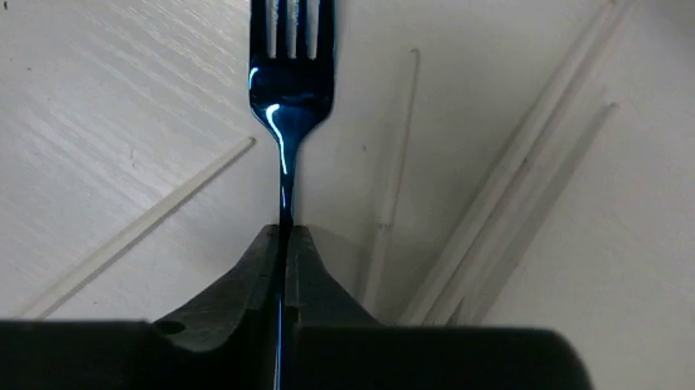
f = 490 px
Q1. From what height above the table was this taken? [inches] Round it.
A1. 6 inches

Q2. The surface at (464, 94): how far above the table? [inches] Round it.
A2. 0 inches

